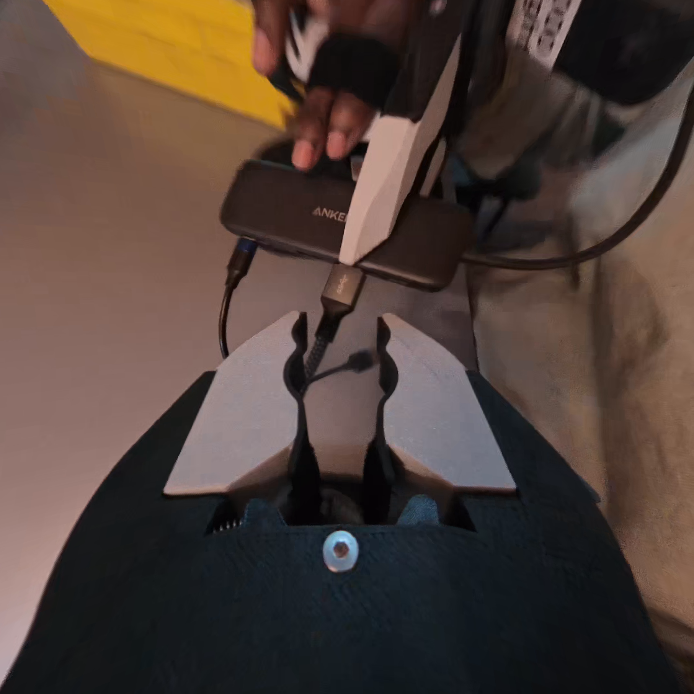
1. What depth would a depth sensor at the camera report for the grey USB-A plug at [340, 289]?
13.7 cm
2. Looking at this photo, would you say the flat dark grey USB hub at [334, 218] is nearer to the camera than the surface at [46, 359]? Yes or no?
Yes
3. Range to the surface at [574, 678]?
3.9 cm
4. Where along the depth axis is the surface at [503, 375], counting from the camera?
22.3 cm
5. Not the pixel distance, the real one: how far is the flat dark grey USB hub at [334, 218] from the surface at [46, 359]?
27.0 cm
